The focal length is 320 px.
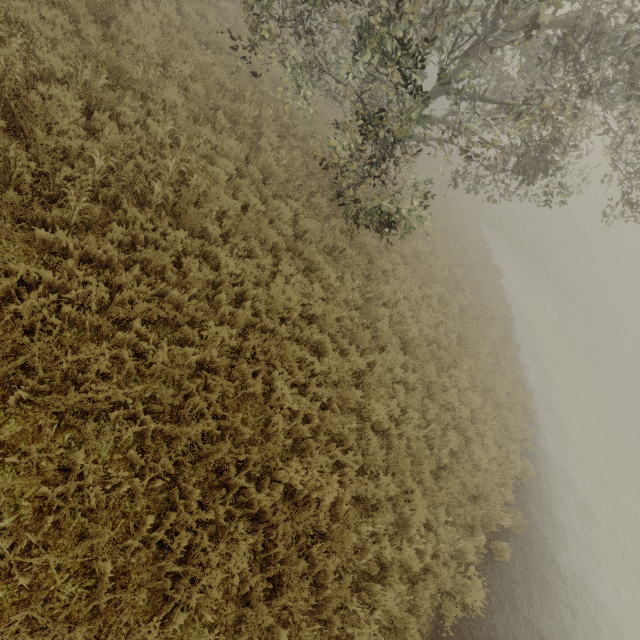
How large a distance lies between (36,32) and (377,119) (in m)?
6.08

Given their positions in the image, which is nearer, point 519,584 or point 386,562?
point 386,562

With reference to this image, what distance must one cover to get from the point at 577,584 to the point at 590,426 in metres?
17.9

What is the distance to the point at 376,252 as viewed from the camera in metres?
11.5

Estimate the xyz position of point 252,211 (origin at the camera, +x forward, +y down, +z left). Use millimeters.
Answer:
(7938, -2691, 1674)

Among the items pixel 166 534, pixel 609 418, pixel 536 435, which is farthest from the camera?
pixel 609 418

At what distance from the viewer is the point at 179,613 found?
3543 mm

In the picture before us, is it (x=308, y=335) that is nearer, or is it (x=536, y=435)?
(x=308, y=335)

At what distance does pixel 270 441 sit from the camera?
5223 mm

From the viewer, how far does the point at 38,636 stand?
2740mm

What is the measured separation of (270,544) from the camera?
178 inches

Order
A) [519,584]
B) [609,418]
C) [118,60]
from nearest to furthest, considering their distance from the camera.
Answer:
1. [118,60]
2. [519,584]
3. [609,418]

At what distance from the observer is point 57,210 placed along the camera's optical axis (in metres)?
4.48

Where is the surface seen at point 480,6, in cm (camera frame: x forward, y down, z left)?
(647, -634, -325)

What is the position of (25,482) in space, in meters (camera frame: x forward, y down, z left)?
(3.39, 1.72, 3.12)

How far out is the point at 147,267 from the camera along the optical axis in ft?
17.9

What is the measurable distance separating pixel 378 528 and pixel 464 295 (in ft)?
44.5

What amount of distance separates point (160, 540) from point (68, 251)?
4.13 metres

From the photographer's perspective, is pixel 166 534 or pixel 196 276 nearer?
pixel 166 534

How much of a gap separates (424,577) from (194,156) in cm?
1008

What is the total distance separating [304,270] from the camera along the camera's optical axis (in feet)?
28.1
